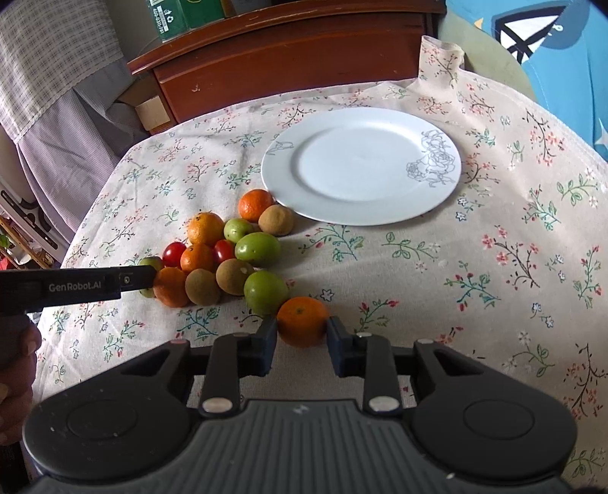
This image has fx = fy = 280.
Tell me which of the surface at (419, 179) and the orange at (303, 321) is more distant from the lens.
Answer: The surface at (419, 179).
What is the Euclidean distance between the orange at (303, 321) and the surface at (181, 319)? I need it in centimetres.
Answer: Approximately 11.8 centimetres.
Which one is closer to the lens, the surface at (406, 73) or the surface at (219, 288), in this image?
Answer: The surface at (219, 288).
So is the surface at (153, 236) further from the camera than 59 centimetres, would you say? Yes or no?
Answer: No.
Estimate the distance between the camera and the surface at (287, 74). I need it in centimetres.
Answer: Approximately 36.9 centimetres.
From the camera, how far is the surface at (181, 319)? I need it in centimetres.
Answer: Approximately 20.5 centimetres.
